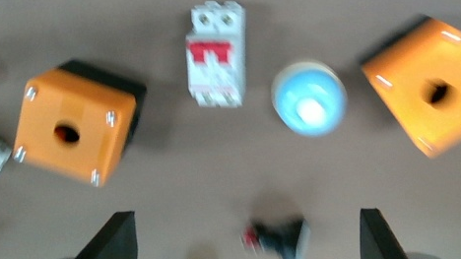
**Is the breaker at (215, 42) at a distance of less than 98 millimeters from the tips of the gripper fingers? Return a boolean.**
false

